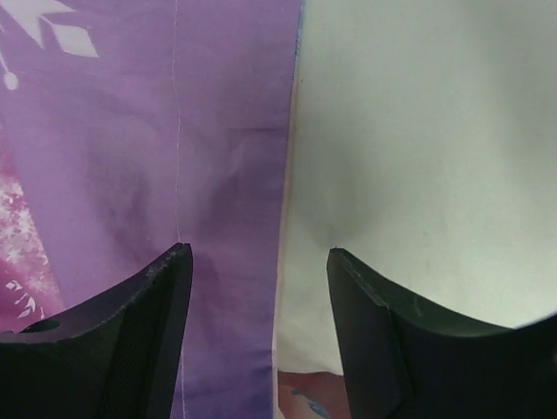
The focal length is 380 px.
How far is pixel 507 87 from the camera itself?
0.120 meters

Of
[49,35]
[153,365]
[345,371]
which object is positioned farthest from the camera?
[49,35]

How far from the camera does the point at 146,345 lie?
0.088 metres

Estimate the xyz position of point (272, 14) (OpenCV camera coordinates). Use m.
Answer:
(-0.002, -0.066, 0.127)

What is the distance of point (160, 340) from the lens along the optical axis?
0.100m

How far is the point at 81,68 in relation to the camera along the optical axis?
0.479 feet

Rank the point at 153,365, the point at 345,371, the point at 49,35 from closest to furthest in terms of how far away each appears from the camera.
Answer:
the point at 153,365 → the point at 345,371 → the point at 49,35

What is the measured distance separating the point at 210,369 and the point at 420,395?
0.388ft

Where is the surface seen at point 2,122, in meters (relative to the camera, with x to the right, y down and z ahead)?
(-0.117, -0.037, 0.157)

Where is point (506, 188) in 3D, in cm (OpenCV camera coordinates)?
(7.7, -0.7, 12.9)

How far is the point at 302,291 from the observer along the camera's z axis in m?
0.163

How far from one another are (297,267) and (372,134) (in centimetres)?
6.1

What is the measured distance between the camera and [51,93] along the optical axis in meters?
0.148

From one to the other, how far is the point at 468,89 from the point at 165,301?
113mm

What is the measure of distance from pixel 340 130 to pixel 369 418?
3.44 inches

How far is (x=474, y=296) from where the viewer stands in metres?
0.151

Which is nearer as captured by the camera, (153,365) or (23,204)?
(153,365)

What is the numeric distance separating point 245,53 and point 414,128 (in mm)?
63

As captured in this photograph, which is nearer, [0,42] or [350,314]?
[350,314]

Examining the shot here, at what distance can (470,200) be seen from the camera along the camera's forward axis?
0.133 m

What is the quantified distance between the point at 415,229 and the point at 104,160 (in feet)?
0.405

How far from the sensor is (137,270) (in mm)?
160

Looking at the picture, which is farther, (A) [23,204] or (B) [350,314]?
(A) [23,204]
